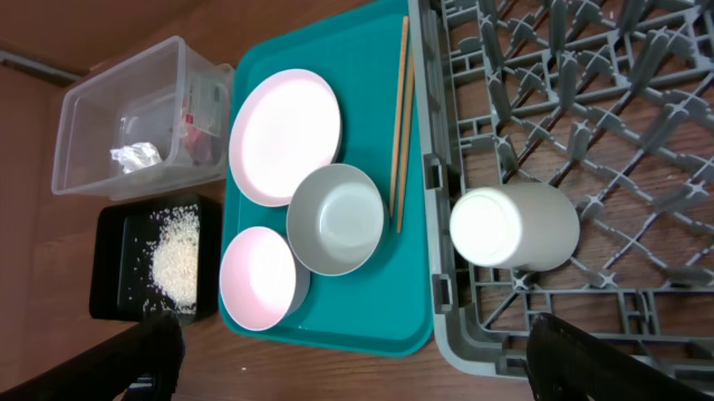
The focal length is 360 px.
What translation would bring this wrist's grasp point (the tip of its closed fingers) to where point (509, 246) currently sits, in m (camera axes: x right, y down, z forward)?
(0.104, -0.003, 0.147)

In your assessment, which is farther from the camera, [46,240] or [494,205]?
[46,240]

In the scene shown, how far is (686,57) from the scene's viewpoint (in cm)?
29.0

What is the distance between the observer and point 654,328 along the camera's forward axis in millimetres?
268

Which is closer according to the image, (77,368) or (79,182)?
(77,368)

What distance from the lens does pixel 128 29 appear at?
2.365ft

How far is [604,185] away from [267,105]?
1.341ft

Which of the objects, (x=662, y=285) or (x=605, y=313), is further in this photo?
(x=605, y=313)

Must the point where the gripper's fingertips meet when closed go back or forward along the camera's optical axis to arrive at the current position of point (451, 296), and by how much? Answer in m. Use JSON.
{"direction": "forward", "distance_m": 0.184}

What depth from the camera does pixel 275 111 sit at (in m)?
0.50

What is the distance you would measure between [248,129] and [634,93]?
0.44 meters

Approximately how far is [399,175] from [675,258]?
246mm

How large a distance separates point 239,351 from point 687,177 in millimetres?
515

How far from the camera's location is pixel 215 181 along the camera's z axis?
0.55 metres

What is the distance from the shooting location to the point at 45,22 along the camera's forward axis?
0.70 meters

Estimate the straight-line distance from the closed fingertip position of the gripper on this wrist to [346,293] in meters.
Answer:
0.33

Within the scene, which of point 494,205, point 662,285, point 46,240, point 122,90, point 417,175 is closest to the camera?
point 494,205

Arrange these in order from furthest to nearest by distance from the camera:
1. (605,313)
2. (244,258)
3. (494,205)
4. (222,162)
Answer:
1. (222,162)
2. (244,258)
3. (605,313)
4. (494,205)

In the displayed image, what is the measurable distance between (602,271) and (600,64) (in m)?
0.18

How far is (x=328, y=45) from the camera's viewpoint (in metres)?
0.48

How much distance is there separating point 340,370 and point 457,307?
18.9cm

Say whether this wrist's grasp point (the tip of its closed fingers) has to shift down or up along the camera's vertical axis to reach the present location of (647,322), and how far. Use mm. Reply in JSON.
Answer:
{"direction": "down", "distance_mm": 59}

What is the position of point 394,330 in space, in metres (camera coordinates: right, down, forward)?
(0.043, 0.139, 0.384)

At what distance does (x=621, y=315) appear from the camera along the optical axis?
281 millimetres

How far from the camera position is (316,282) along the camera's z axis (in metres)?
0.44

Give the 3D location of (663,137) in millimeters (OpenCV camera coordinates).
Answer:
(222, -44, 257)

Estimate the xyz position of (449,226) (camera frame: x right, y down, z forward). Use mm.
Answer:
(77, 22, 293)
